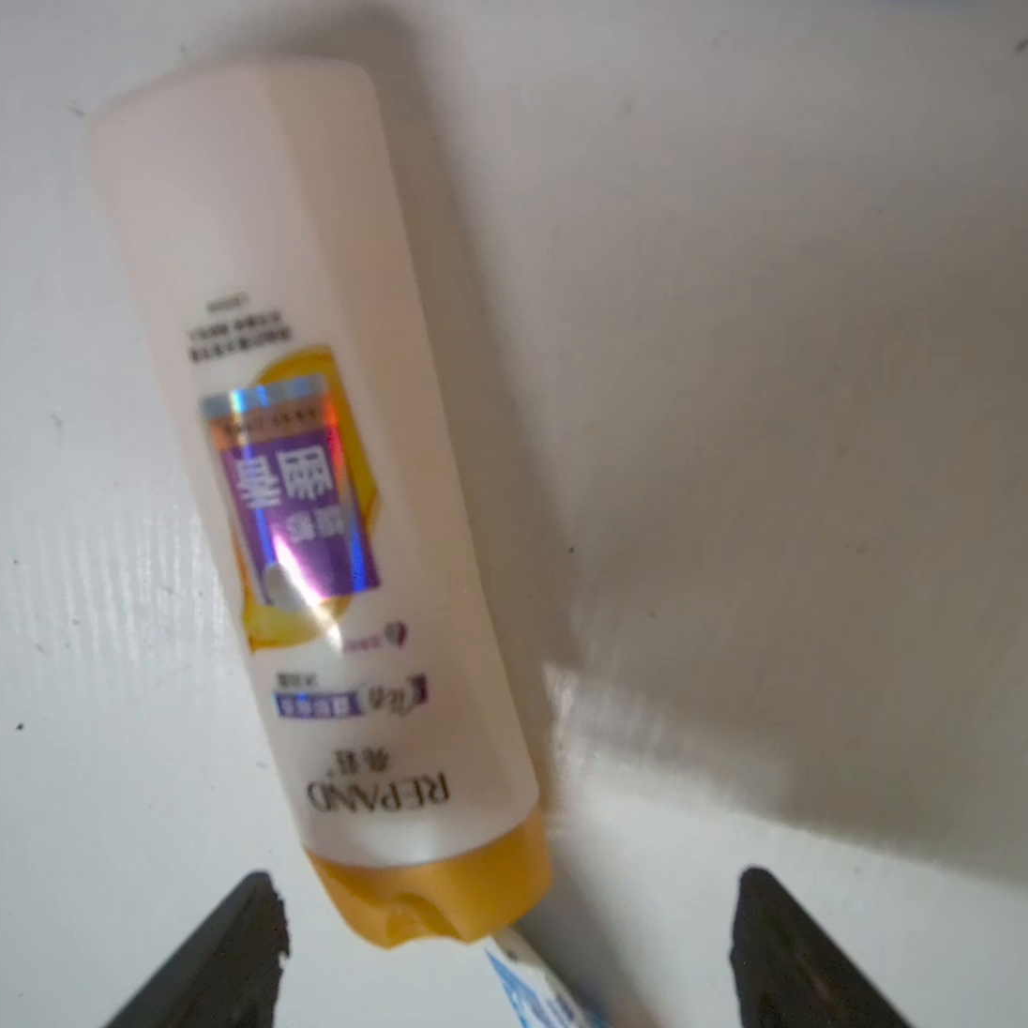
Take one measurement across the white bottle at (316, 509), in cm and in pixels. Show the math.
Physical span ≈ 3.5 cm
Endpoints: (208, 535), (456, 477)
Span in pixels = √((456 - 208)² + (535 - 477)²) = 255 px
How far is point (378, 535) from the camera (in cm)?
8.4
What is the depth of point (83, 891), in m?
0.151
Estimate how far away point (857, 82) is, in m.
0.078
